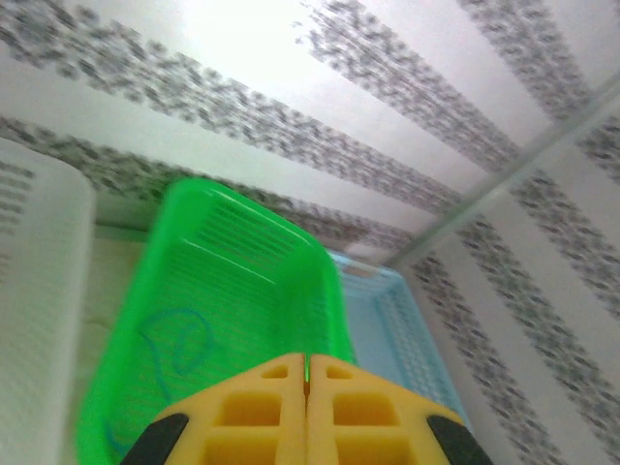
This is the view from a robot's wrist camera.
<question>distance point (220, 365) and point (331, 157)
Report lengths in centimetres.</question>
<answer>32.3</answer>
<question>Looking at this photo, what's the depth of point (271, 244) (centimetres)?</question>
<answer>56.7</answer>
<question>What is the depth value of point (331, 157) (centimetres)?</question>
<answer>56.1</answer>
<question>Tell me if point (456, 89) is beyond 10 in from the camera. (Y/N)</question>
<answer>Y</answer>
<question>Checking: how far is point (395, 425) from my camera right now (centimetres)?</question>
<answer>6.4</answer>
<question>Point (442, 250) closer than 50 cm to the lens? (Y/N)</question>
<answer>N</answer>
